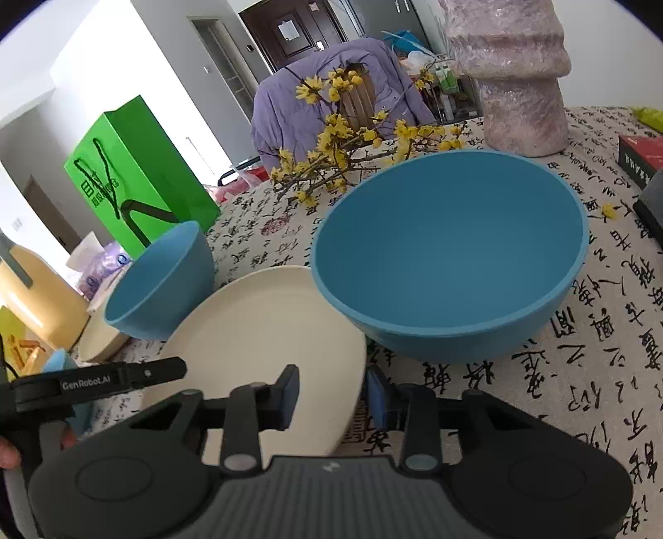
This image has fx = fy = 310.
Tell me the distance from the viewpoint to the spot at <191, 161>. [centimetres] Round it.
243 cm
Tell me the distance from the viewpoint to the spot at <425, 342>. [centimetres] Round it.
11 cm
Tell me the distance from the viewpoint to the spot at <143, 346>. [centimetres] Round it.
32 cm
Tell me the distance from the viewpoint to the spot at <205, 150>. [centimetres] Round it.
236 cm
